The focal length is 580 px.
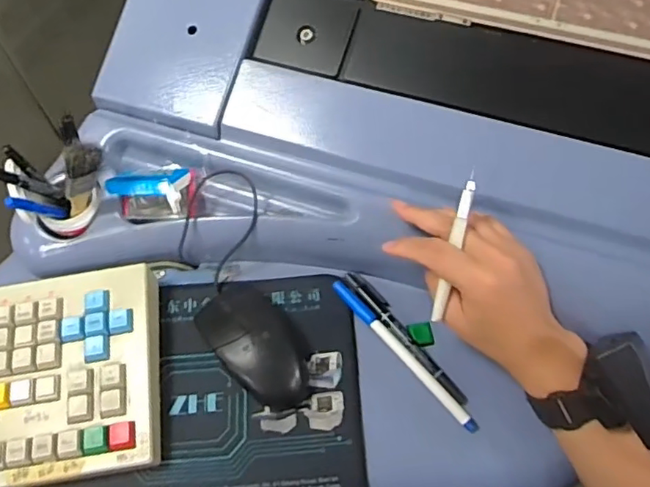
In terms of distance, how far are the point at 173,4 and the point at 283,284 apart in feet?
0.896

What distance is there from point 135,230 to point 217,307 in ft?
0.334

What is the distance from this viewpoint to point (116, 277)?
0.481 metres

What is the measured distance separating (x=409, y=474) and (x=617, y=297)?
204mm

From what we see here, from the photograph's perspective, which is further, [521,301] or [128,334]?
[128,334]

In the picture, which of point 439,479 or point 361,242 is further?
point 361,242

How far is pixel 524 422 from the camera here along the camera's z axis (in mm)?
438

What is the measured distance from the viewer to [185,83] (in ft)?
1.674

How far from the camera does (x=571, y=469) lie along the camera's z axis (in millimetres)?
427

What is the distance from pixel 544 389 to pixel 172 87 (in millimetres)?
393

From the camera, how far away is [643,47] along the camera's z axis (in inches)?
17.86

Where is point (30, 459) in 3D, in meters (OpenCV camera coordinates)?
(-0.216, 0.158, 0.425)

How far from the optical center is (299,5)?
0.509 m

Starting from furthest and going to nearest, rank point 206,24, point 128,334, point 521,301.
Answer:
1. point 206,24
2. point 128,334
3. point 521,301

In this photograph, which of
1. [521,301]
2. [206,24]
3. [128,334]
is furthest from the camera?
[206,24]

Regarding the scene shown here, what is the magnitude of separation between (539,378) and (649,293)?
0.335ft

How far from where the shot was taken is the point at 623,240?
0.427 meters

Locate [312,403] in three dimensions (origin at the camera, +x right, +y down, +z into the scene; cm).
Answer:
(-1.0, 12.5, 45.6)

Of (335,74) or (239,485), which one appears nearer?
(239,485)

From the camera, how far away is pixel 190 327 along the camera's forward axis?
1.623 ft

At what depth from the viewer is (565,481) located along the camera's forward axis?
431mm

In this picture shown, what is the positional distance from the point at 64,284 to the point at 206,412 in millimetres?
159

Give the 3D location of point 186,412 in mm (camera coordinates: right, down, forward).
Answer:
(-109, 134, 459)
